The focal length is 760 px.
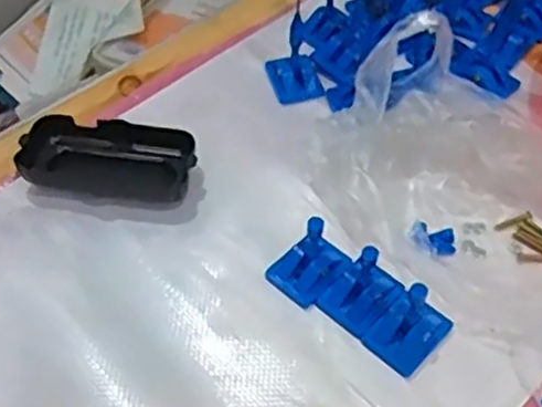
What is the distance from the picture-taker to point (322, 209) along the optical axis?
1.603ft

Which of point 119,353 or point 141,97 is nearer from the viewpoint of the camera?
point 119,353

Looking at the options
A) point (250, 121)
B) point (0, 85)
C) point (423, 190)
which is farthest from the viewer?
point (0, 85)

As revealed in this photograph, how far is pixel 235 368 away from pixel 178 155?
0.152 m

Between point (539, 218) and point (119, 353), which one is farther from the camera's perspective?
point (539, 218)

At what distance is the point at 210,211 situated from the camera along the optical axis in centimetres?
49.0

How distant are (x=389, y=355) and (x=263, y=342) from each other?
72 mm

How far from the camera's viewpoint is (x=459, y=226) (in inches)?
18.79

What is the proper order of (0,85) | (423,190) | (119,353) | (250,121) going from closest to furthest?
(119,353) → (423,190) → (250,121) → (0,85)

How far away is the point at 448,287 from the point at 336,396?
0.093 metres

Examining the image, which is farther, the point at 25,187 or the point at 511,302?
the point at 25,187

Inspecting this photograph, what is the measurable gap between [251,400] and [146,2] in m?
0.891

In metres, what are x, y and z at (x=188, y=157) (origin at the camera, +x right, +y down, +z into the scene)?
(-0.052, -0.029, 0.481)

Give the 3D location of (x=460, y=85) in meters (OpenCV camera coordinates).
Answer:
(0.126, -0.078, 0.502)

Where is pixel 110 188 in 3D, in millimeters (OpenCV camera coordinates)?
(-106, -10, 502)

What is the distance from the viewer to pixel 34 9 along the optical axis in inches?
49.01

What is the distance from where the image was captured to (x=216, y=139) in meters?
0.533

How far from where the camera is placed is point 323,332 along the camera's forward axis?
1.438 ft

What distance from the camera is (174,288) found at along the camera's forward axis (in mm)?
455

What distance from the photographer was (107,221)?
0.488 metres

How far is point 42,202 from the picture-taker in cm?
49.2

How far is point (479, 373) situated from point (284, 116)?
229 mm

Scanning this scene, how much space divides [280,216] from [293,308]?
6.9 cm
